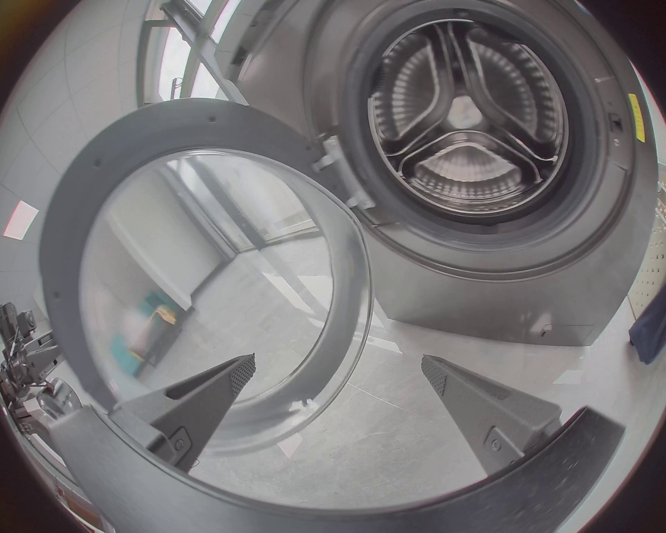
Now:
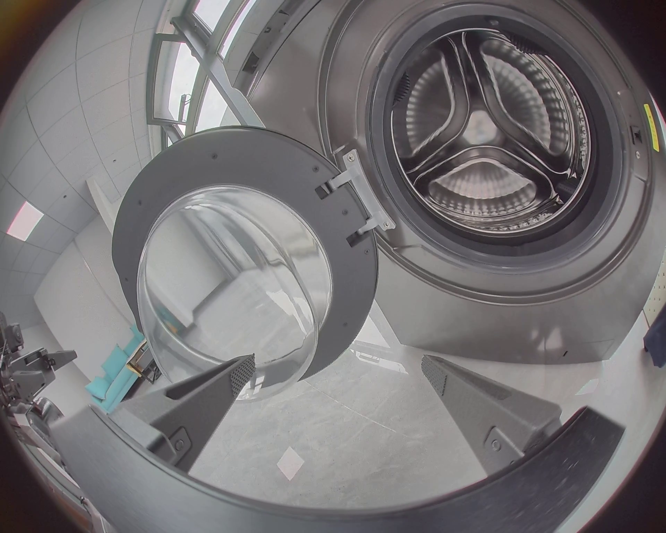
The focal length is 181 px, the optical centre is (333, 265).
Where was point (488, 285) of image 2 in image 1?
[466, 262]
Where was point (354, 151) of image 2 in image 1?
[335, 136]
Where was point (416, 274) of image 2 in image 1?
[398, 252]
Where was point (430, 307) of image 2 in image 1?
[414, 283]
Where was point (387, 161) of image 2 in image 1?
[365, 146]
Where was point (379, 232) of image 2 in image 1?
[360, 211]
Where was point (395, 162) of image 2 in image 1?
[376, 146]
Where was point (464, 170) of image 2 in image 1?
[450, 153]
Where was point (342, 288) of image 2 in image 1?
moved
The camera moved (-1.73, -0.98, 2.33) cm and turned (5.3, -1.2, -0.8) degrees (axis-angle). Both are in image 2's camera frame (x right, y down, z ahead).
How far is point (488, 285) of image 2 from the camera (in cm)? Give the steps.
In image 1: (466, 262)
Lens distortion: too large to triangulate
Depth by eye ≈ 22.4 cm
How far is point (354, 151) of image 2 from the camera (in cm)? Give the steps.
In image 1: (335, 136)
Lens distortion: too large to triangulate
Depth by eye ≈ 22.0 cm
